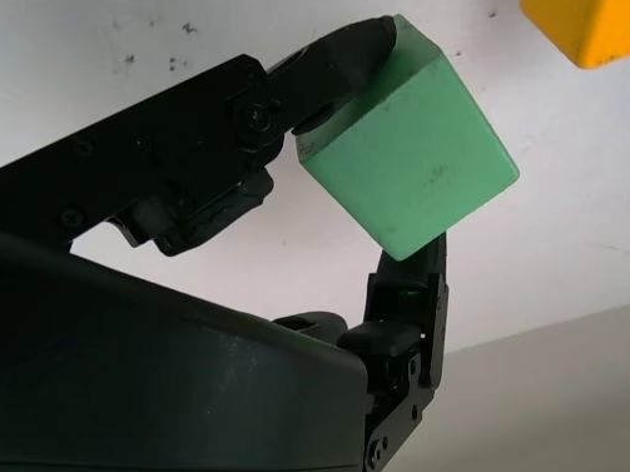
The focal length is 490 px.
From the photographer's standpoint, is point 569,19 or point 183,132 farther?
point 569,19

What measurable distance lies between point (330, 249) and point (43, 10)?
0.842 ft

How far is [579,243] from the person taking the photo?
512 millimetres

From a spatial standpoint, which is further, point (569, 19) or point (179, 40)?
point (179, 40)

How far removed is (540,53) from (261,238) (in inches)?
8.60

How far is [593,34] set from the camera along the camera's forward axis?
0.155m

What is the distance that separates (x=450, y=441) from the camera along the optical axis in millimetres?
782

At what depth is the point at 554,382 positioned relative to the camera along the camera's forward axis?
0.810 m

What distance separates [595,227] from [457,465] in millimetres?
471

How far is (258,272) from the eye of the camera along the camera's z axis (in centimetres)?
40.1

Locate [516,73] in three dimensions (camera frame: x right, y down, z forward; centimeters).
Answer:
(12.0, -9.7, 28.9)

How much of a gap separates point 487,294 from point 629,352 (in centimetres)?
46.4

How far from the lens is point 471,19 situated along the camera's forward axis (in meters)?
0.250

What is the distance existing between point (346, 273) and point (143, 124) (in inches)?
14.50

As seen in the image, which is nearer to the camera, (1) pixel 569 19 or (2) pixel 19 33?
(1) pixel 569 19

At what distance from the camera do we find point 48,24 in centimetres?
20.2

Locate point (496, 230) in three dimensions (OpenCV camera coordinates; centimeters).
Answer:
(16.5, -0.5, 44.1)

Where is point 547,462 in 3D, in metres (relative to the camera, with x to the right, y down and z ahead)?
(0.377, 0.367, 0.783)

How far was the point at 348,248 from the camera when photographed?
1.329 feet

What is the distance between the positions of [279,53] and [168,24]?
0.173 ft

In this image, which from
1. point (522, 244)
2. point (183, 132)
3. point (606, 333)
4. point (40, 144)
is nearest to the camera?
point (183, 132)

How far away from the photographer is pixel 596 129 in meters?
0.355

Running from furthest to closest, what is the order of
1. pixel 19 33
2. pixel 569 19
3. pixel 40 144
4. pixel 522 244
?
1. pixel 522 244
2. pixel 40 144
3. pixel 19 33
4. pixel 569 19
